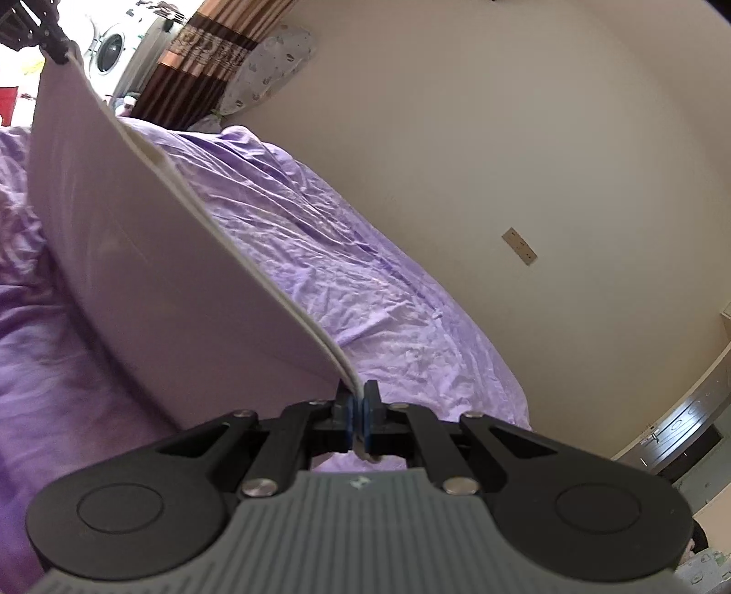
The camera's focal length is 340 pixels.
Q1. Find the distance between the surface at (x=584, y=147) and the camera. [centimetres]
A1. It's roughly 159.1 centimetres from the lens.

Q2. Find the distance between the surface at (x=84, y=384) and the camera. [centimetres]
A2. It's roughly 24.5 centimetres from the lens.

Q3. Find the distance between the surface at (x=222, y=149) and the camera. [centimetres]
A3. It's roughly 85.7 centimetres from the lens.

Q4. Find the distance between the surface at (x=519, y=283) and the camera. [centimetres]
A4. It's roughly 196.0 centimetres from the lens.

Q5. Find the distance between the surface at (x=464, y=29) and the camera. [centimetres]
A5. It's roughly 152.1 centimetres from the lens.

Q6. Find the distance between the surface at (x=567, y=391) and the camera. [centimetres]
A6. It's roughly 202.8 centimetres from the lens.

